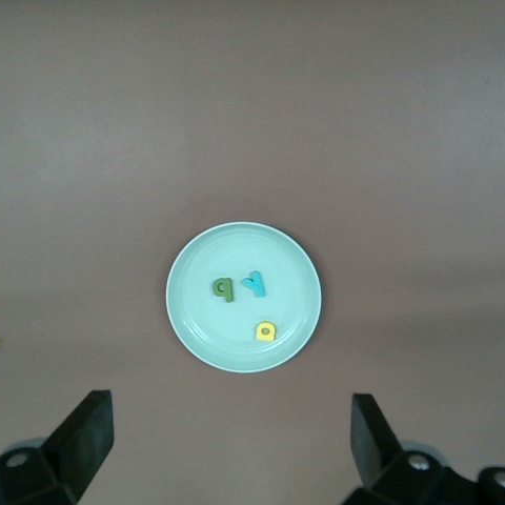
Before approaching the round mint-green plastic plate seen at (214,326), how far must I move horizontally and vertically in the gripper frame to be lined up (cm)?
5.1 to the left / 8.2 down
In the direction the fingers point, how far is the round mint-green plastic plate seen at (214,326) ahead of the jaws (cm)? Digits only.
37.9
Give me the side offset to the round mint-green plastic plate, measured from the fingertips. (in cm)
5.1 to the left
